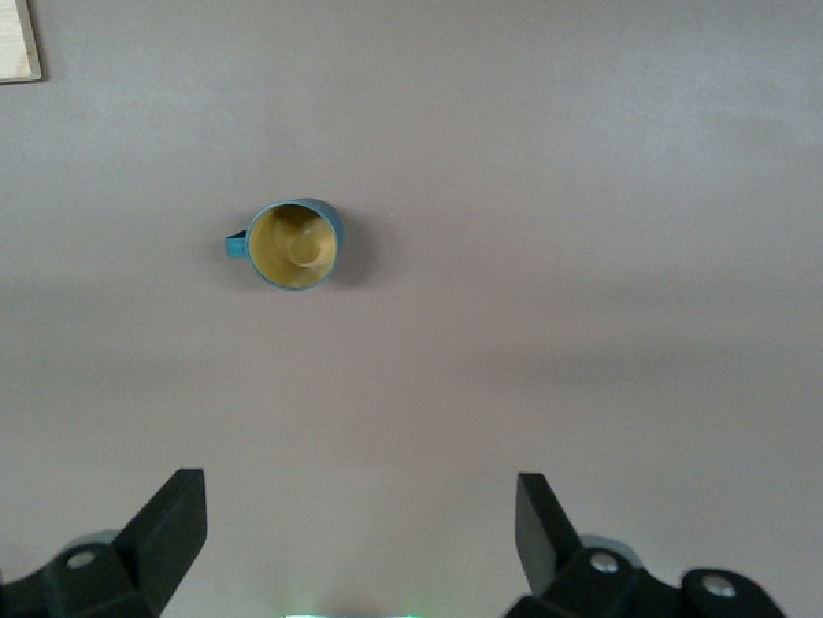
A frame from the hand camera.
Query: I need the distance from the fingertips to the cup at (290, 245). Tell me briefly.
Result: Distance from the fingertips to the cup at (290, 245): 430 mm.
